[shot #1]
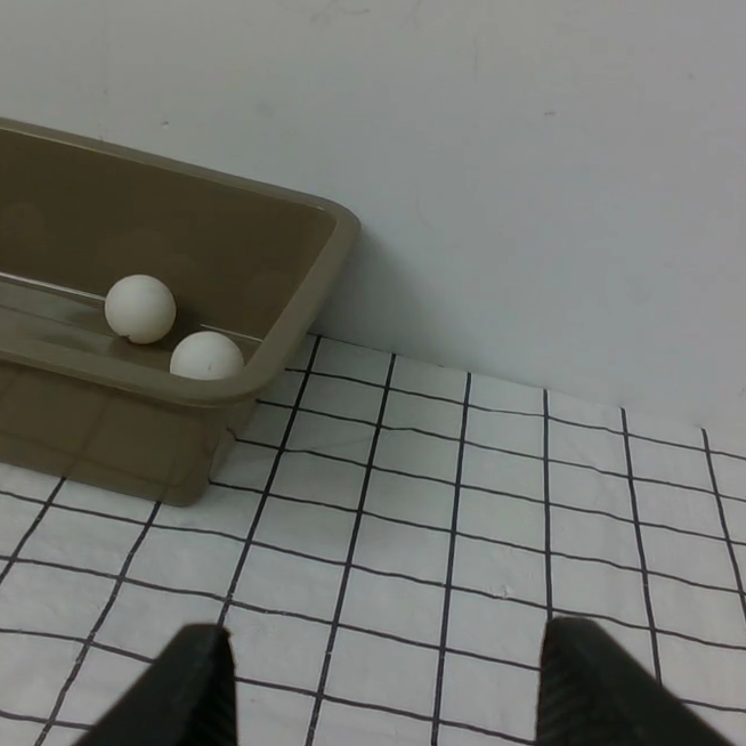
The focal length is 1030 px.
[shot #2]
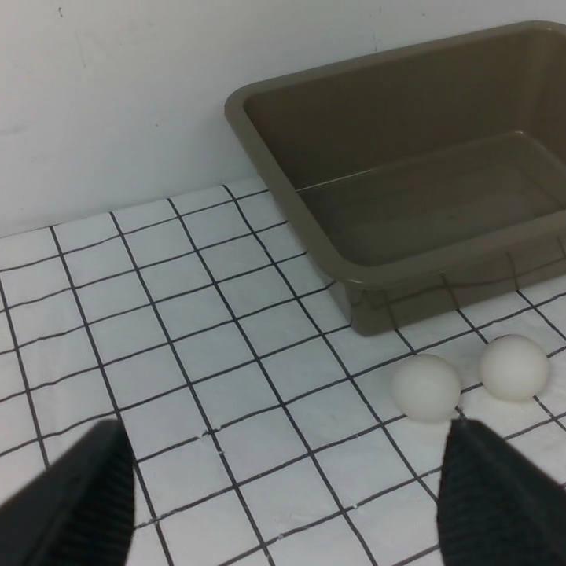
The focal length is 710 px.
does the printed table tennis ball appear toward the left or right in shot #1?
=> Left
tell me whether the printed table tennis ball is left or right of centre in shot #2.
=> Right
